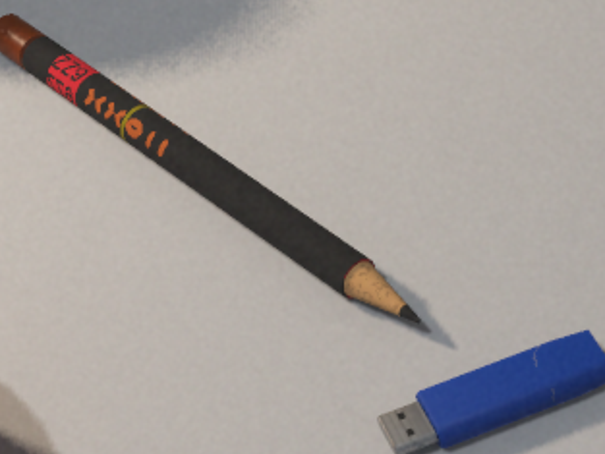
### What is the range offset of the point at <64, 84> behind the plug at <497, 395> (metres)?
0.065

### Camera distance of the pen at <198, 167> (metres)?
0.387

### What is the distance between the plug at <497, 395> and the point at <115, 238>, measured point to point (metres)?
0.079

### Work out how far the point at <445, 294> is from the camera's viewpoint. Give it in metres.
0.367

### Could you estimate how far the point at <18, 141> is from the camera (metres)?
0.408

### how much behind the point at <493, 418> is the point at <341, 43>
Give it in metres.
0.074

